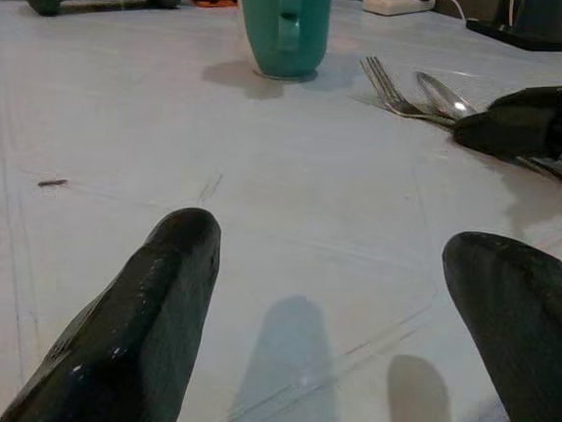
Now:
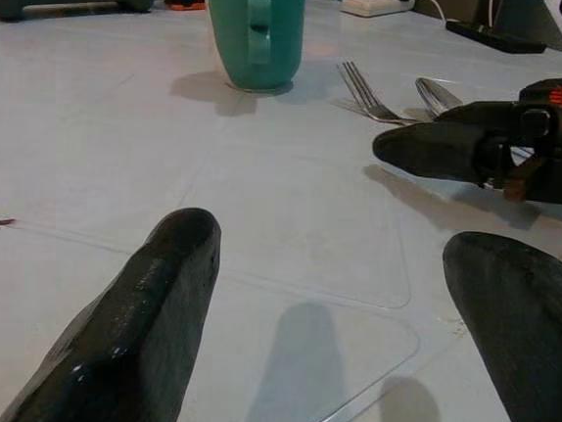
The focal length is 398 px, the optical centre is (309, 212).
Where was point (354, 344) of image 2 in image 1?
[380, 292]
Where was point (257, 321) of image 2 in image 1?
[289, 270]
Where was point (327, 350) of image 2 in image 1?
[354, 295]
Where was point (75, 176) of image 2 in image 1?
[118, 147]
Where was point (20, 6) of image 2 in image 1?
[58, 0]
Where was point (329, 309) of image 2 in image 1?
[356, 263]
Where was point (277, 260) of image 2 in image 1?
[307, 222]
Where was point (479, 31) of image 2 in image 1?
[500, 30]
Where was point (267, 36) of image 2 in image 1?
[297, 24]
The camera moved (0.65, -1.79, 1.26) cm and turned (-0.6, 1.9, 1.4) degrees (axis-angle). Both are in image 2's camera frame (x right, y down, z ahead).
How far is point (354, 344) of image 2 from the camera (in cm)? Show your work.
Same point in image 1: (380, 292)
Lens distortion: small
With the camera's turn undone = (380, 292) rotated by (0.6, -1.9, -1.4) degrees = (368, 286)
Shift in y = 286 - 344 = -58 px
Pixels from centre = 286 - 212 = 74 px
Depth = (focal length × move down - pixels from centre × move ahead) / shift = (398 × (-1.79) - 74 × 1.26) / (-58) = (-712.42 - 93.24) / (-58) = -805.66 / (-58) = 13.9 cm
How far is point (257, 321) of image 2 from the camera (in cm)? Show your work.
Same point in image 1: (289, 270)
Lens distortion: small
With the camera's turn undone = (289, 270) rotated by (0.6, -1.9, -1.4) degrees = (277, 267)
Shift in y = 267 - 321 = -54 px
Pixels from centre = 267 - 212 = 55 px
Depth = (focal length × move down - pixels from centre × move ahead) / shift = (398 × (-1.79) - 55 × 1.26) / (-54) = (-712.42 - 69.3) / (-54) = -781.72 / (-54) = 14.5 cm
